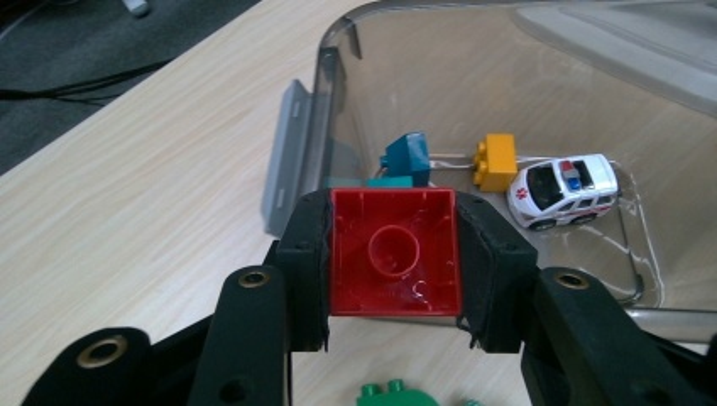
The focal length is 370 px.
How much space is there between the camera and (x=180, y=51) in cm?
129.2

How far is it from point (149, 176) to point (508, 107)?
0.316 metres

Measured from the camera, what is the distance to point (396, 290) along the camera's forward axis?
0.092 metres

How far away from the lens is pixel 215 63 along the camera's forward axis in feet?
1.221

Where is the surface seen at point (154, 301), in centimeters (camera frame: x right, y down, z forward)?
(-15.3, 7.4, 27.4)

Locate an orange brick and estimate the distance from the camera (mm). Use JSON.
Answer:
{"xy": [494, 161], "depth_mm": 255}

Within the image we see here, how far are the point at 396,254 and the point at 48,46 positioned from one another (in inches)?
72.43

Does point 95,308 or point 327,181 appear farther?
point 95,308

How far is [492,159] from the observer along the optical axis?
10.07 inches

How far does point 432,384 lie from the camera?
0.233 m

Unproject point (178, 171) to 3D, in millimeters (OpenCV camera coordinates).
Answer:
(-158, -28, 321)

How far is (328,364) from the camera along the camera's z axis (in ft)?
0.801

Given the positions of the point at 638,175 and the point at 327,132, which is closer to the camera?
the point at 327,132

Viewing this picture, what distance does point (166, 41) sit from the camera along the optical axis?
1324 millimetres

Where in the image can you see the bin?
(541, 76)

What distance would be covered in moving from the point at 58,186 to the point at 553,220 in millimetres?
413

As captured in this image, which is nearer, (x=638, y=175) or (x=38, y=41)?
(x=638, y=175)

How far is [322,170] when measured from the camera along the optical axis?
0.536 feet

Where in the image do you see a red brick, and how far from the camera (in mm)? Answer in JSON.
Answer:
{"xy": [394, 252], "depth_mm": 94}

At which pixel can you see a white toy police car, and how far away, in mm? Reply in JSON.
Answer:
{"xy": [565, 188], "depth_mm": 234}

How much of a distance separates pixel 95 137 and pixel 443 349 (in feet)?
1.185
